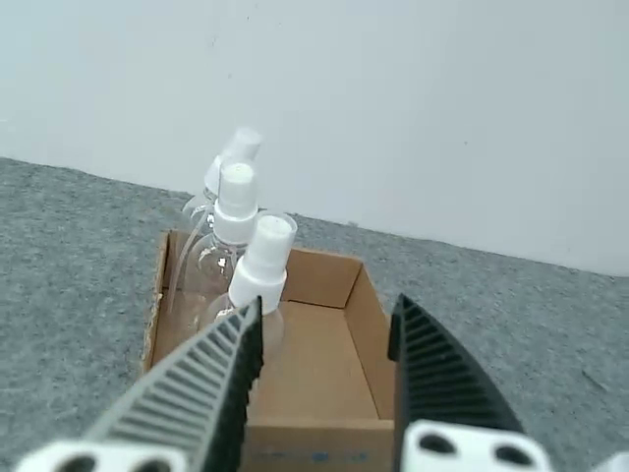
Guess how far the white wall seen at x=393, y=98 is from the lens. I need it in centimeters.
about 46.3 cm
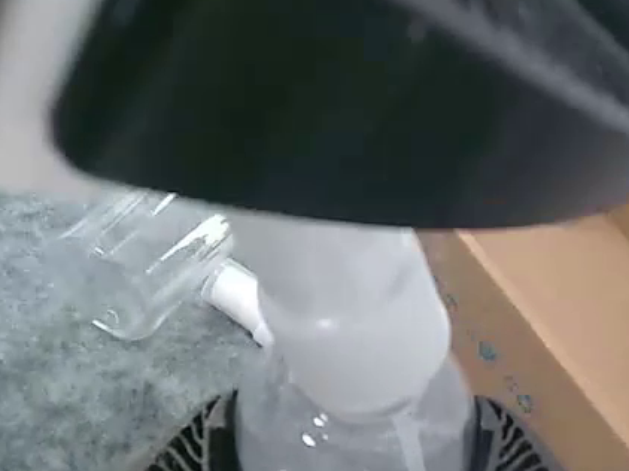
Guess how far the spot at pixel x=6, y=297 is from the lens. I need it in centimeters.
about 24.0 cm
